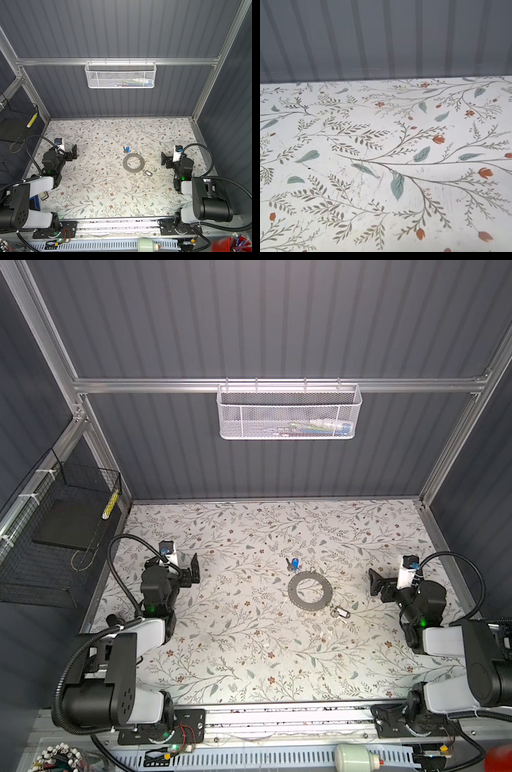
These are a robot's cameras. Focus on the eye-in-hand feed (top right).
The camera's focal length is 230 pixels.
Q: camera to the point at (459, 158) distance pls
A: 27.4 cm
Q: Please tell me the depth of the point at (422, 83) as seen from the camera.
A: 43.1 cm
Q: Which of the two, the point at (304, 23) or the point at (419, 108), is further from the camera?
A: The point at (304, 23)
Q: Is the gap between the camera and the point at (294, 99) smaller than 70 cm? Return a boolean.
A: True
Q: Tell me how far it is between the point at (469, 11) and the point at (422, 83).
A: 13.4 cm
